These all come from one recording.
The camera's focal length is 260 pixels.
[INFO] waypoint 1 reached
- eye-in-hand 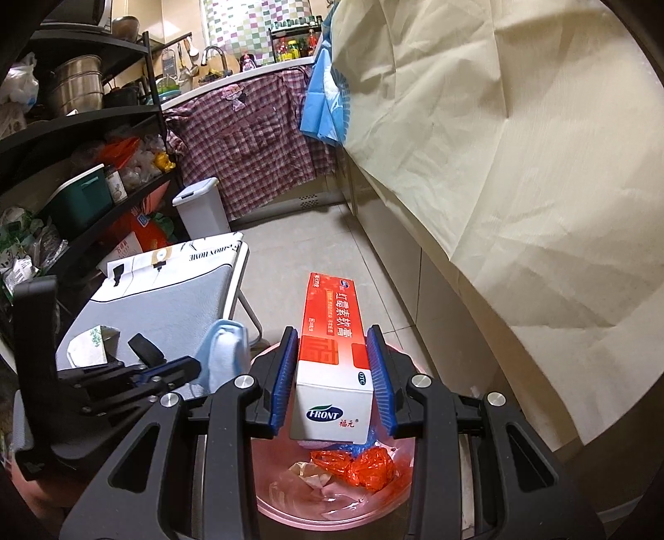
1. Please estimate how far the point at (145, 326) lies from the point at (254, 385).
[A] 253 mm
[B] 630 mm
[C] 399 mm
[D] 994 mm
C
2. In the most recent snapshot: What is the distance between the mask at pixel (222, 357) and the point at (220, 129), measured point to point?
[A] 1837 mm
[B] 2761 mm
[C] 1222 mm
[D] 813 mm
C
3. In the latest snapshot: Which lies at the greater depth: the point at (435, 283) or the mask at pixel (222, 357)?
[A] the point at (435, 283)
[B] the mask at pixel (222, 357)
A
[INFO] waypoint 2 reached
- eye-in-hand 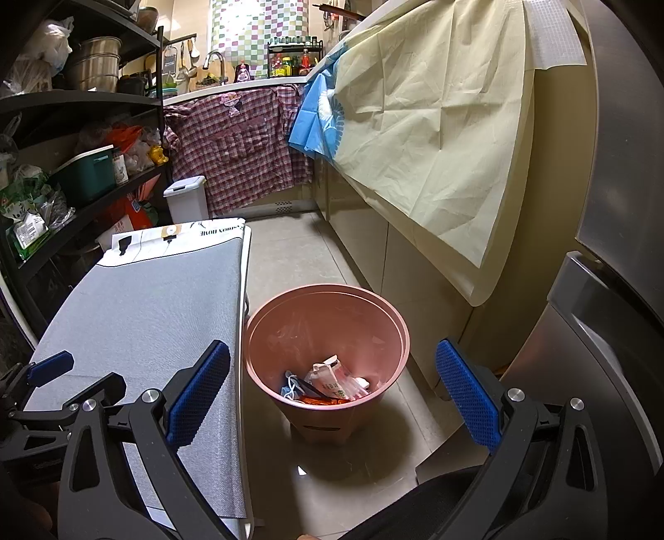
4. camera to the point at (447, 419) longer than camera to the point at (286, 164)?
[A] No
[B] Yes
A
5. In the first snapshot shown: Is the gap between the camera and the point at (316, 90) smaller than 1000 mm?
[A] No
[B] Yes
B
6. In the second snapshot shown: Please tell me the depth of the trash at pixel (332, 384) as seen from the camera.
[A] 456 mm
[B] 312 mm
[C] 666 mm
A
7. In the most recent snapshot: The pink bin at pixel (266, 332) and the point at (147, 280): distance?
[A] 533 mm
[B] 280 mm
B
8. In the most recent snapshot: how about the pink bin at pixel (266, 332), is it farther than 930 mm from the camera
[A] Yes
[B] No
B
